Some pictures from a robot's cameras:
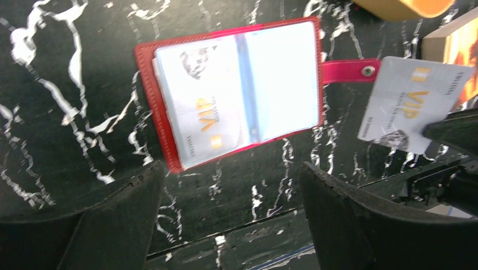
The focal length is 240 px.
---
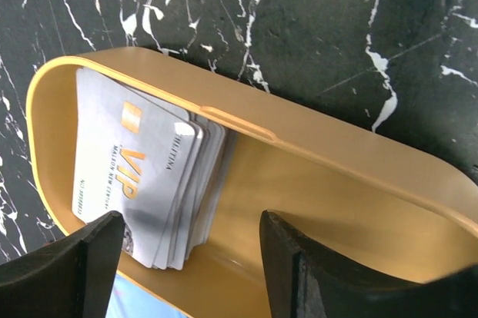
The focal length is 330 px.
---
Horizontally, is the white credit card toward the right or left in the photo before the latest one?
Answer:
right
